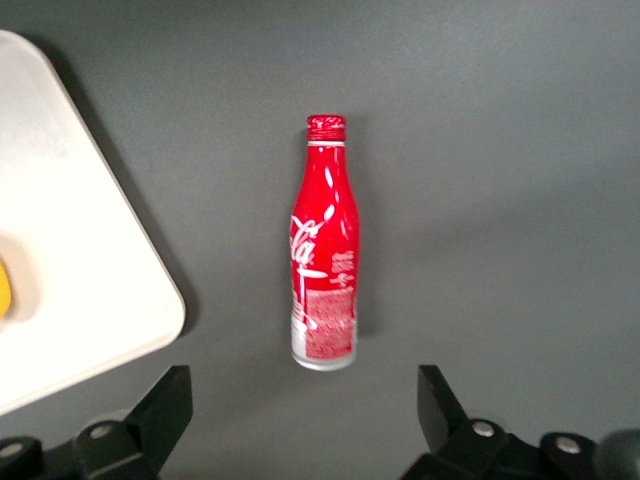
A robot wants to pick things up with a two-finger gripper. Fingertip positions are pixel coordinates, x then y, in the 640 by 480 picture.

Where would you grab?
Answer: [[278, 241], [371, 242]]

